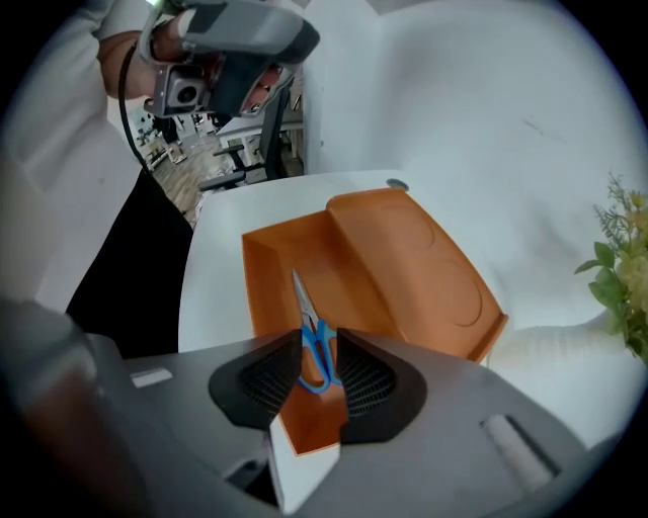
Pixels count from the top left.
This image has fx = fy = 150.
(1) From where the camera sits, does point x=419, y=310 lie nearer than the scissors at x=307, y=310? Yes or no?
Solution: yes
